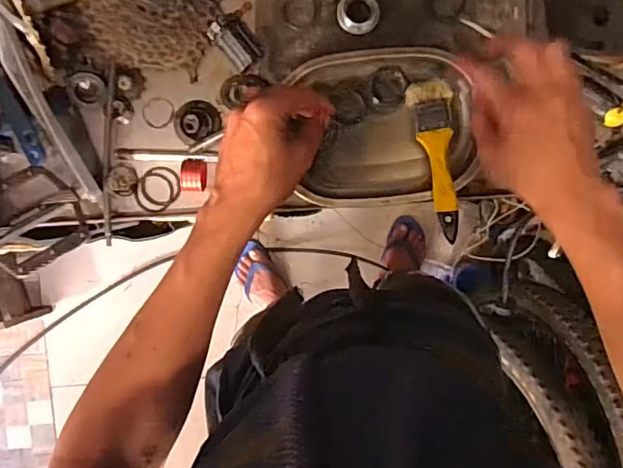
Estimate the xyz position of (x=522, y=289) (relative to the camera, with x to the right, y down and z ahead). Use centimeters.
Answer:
(41.4, 10.9, 101.6)

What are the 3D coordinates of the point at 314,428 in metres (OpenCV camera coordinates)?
(0.002, 0.118, 0.319)

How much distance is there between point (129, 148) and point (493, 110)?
365mm

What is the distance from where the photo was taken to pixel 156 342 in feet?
1.34

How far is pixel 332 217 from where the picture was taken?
142.2 centimetres

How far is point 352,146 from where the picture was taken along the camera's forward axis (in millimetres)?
568

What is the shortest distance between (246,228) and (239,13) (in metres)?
0.26

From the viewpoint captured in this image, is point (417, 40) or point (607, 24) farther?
point (417, 40)

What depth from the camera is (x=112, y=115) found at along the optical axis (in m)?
0.55

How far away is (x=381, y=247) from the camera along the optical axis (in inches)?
54.57

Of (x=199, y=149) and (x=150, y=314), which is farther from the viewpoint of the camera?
(x=199, y=149)

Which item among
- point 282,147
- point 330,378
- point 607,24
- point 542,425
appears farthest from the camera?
point 542,425

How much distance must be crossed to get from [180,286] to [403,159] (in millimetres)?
283

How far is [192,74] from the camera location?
56.5cm

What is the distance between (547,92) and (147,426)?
403mm

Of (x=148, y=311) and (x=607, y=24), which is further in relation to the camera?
(x=607, y=24)

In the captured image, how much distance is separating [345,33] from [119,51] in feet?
0.76

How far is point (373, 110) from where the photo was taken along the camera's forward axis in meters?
0.56

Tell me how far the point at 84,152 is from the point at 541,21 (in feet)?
1.67

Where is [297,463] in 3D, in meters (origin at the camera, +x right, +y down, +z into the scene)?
(-0.008, 0.126, 0.290)

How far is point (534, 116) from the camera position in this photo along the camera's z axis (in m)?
0.41

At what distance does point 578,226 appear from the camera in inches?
16.24

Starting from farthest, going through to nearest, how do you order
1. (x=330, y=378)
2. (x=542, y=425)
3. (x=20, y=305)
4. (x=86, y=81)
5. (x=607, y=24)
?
(x=20, y=305)
(x=542, y=425)
(x=86, y=81)
(x=607, y=24)
(x=330, y=378)
